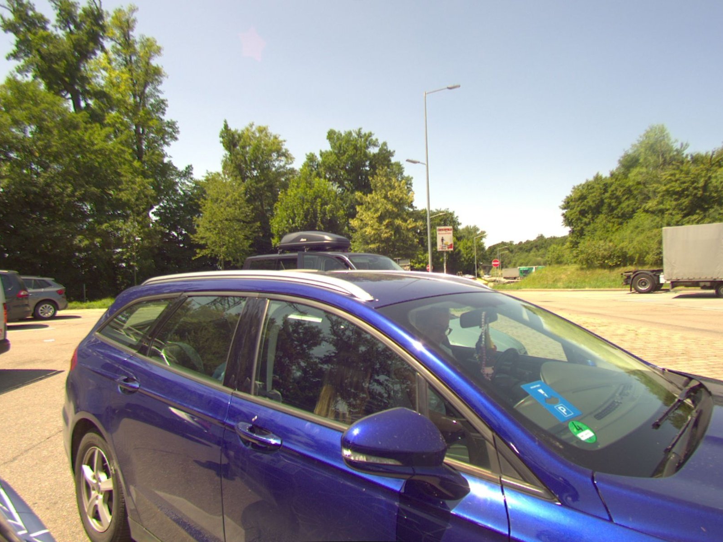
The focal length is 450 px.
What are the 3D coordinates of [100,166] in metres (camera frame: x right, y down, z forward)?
(-16.91, -6.61, 29.19)

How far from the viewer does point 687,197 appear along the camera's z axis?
3701 centimetres

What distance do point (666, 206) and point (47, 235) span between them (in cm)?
4415

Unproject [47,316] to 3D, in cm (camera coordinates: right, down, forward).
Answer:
(-1112, 156, 1595)

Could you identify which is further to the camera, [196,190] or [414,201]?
[196,190]

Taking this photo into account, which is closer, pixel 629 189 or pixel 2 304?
pixel 2 304

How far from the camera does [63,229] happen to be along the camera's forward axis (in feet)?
81.0

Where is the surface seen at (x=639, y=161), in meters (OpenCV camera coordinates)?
(26.05, -9.93, 42.23)

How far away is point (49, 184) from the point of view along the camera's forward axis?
27.4m

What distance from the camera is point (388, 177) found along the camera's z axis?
24.9 metres

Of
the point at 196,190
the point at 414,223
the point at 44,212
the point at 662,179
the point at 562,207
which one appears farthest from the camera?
the point at 562,207

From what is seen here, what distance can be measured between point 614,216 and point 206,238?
125 ft

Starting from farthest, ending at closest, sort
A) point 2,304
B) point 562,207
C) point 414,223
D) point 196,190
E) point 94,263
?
1. point 562,207
2. point 196,190
3. point 94,263
4. point 414,223
5. point 2,304

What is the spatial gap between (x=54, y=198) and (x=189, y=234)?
12.7 meters

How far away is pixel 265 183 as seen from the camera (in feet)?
170

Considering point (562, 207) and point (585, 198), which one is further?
point (562, 207)

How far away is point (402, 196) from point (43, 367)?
749 inches

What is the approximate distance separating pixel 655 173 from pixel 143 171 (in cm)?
4604

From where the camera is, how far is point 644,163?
42.6 meters

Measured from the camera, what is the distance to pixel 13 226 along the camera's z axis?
81.4ft

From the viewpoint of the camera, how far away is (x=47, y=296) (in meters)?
16.0

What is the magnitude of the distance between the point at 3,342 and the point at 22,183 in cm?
2040

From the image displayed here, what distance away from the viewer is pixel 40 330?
13.0m
